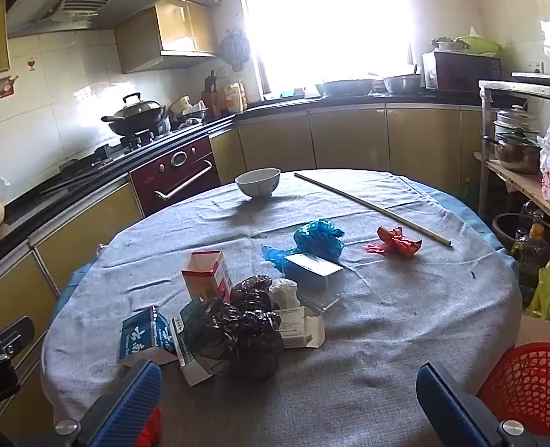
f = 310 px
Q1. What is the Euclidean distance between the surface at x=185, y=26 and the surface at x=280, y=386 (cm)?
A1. around 210.5 cm

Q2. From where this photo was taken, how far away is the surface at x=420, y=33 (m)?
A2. around 1.694 m

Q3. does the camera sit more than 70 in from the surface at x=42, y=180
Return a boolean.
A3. false

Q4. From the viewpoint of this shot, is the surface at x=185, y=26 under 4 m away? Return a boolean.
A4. true

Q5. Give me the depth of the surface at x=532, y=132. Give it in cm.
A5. around 97.6 cm

